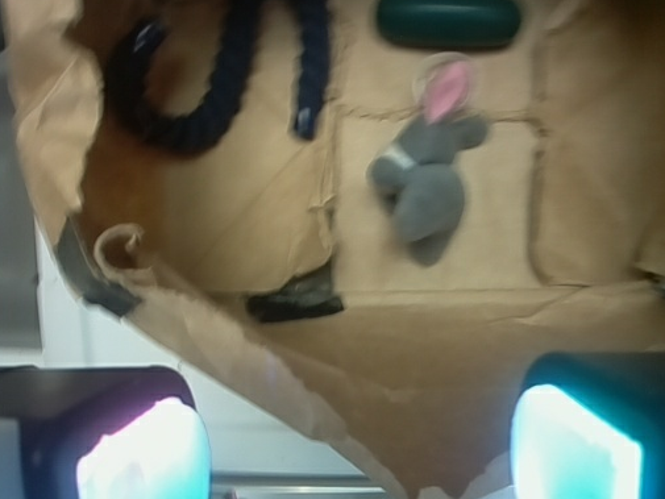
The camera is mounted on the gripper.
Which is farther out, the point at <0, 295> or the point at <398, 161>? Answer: point at <0, 295>
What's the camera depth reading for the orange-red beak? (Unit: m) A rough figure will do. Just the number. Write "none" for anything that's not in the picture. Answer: none
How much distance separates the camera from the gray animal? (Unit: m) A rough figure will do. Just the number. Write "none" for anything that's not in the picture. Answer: 0.18
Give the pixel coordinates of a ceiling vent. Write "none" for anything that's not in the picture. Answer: none
